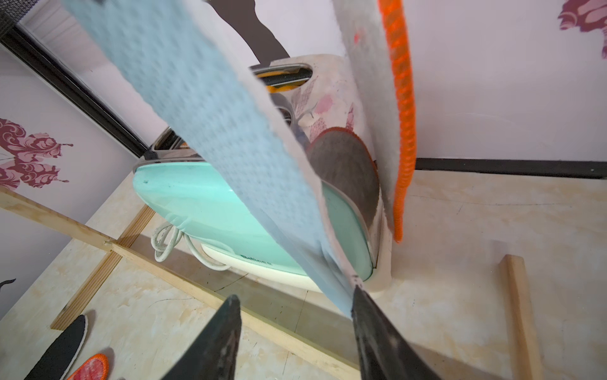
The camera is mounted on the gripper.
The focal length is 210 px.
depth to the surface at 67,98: 0.550 meters
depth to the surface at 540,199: 0.238 meters
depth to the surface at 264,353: 0.244 meters
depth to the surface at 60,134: 0.552 meters
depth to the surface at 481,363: 0.184 meters
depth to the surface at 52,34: 0.463 meters
